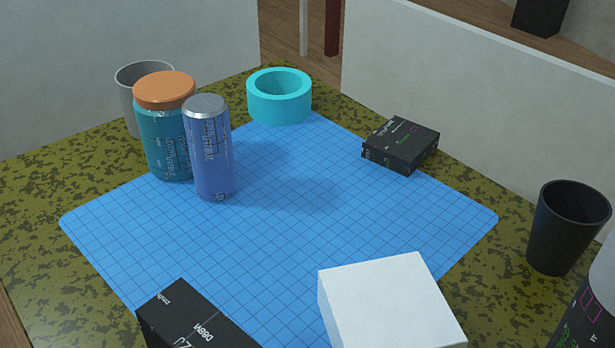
Given 80 centimeters, is the jar seen at [164, 122] nearer the camera than that?

Yes

Find the distance between the cup seen at [560, 233] and the camera. (in centimetres)

About 51.2 centimeters

At what distance from the camera does the spot at [127, 126] appear (centimetres)?

About 75.8 centimeters

